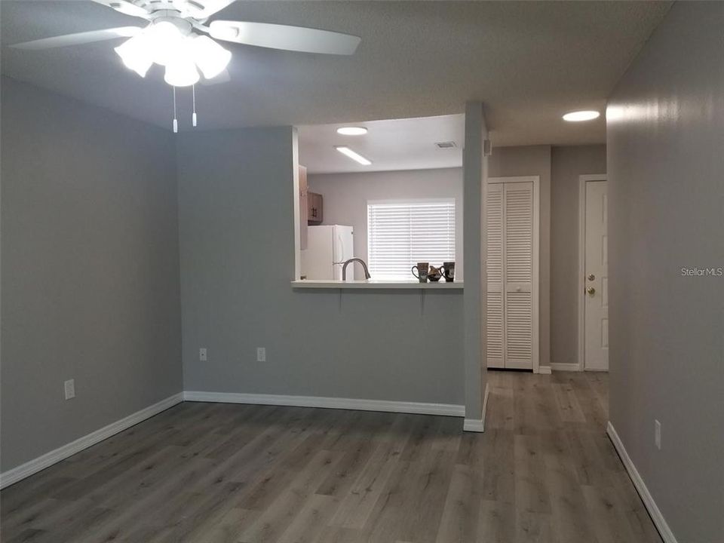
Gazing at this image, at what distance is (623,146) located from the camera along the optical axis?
10.3ft

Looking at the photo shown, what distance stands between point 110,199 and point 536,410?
3.54m

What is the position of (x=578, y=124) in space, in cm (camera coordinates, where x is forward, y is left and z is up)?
(445, -176, 119)

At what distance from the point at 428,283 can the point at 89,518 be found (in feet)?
8.46

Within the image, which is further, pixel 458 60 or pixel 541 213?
pixel 541 213

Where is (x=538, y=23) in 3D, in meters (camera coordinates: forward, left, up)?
(2.38, -0.76, 1.08)

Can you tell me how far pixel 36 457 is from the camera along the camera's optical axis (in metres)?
3.19

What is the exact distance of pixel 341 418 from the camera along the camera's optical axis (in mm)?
4148

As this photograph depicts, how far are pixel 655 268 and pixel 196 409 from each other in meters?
3.51

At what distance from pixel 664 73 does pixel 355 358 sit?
9.45 feet

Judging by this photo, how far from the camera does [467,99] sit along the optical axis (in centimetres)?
360

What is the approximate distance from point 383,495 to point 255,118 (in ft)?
9.20

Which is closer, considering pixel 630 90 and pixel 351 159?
pixel 630 90

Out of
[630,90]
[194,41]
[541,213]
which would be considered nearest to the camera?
[194,41]

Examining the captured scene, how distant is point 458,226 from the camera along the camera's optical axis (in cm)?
752

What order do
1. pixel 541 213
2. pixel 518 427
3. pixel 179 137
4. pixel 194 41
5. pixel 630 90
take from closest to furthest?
pixel 194 41, pixel 630 90, pixel 518 427, pixel 179 137, pixel 541 213

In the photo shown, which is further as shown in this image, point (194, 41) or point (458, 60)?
point (458, 60)

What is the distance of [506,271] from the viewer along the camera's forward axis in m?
5.65

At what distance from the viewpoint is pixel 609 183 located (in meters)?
3.55

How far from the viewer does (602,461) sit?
10.7 feet

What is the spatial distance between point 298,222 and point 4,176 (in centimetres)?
207

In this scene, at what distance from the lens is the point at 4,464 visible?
2984 millimetres

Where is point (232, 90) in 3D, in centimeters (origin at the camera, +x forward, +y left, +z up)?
(336, 79, 111)
